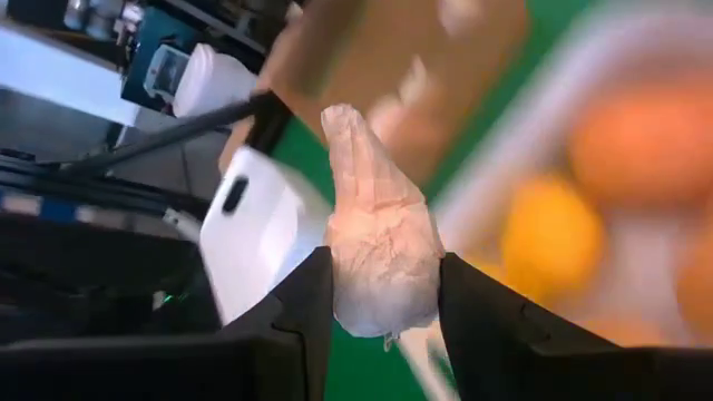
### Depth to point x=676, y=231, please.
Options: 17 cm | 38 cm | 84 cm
17 cm

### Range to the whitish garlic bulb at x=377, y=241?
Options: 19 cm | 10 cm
10 cm

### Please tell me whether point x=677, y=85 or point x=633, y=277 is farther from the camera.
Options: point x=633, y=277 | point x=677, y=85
point x=633, y=277

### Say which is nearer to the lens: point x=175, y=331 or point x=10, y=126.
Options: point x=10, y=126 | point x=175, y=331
point x=175, y=331

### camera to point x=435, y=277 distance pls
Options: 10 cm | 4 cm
10 cm

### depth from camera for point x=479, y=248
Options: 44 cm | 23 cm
23 cm

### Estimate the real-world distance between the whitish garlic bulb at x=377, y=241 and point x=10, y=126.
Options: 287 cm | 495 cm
495 cm

